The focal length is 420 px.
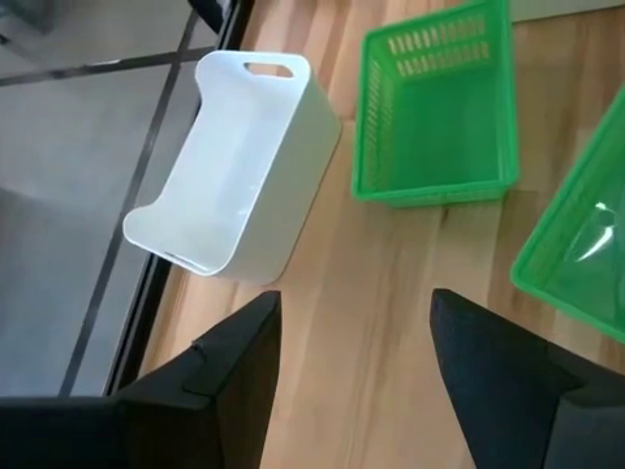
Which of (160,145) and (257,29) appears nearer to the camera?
(257,29)

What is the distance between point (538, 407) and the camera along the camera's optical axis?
0.204 feet

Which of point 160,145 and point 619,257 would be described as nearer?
point 619,257

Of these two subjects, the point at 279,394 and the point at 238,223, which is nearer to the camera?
the point at 279,394

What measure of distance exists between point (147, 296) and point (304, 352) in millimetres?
192

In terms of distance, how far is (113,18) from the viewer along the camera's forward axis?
2.623 m

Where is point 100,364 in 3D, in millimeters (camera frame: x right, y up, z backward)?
(-885, -542, -1770)

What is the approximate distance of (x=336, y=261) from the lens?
1.200 ft

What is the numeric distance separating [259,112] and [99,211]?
6.248 feet

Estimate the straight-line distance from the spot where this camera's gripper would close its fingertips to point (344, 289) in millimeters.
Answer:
247

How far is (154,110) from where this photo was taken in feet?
7.016

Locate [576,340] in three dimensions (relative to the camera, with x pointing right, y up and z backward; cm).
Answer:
(17.0, -6.8, -26.4)

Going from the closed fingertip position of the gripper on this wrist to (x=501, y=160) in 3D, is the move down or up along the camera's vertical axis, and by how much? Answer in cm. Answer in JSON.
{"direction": "up", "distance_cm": 7.6}

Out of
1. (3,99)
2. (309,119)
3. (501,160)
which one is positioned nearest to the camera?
(501,160)

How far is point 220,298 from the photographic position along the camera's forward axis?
41.5 cm

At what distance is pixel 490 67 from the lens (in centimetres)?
34.9

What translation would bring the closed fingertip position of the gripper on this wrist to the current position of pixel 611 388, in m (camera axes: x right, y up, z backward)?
(0.029, -0.002, 0.051)

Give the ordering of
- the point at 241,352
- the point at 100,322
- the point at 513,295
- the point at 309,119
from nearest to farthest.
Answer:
the point at 241,352
the point at 513,295
the point at 309,119
the point at 100,322

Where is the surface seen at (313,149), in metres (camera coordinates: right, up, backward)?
(0.001, 0.075, -0.370)

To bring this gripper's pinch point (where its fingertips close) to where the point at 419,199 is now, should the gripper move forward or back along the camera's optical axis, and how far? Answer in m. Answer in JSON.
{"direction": "forward", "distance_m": 0.207}

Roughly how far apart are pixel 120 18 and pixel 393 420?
2972 millimetres

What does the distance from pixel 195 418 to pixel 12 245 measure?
2.859 metres

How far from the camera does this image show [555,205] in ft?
0.787

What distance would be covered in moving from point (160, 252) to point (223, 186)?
117 millimetres

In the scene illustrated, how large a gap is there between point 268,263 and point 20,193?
273.6 cm

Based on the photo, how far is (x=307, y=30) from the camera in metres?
0.469

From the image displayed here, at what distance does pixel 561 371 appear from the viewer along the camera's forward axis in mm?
63
